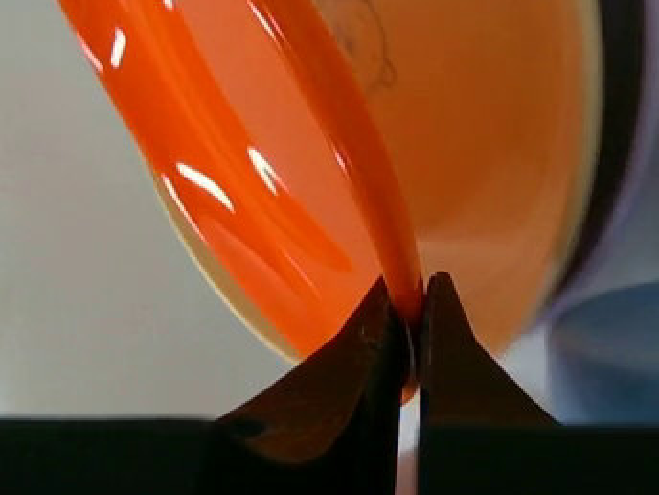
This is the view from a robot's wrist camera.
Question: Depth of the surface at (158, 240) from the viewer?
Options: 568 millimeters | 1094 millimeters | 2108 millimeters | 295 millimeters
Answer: 295 millimeters

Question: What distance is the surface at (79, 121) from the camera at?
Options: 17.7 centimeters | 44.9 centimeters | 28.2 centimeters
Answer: 28.2 centimeters

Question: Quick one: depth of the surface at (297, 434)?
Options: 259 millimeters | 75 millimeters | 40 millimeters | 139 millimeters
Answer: 75 millimeters

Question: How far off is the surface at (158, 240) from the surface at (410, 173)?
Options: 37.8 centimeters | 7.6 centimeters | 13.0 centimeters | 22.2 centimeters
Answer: 13.0 centimeters

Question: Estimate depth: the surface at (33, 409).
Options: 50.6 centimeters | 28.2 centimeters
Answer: 28.2 centimeters

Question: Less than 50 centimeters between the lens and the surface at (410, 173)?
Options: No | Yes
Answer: Yes

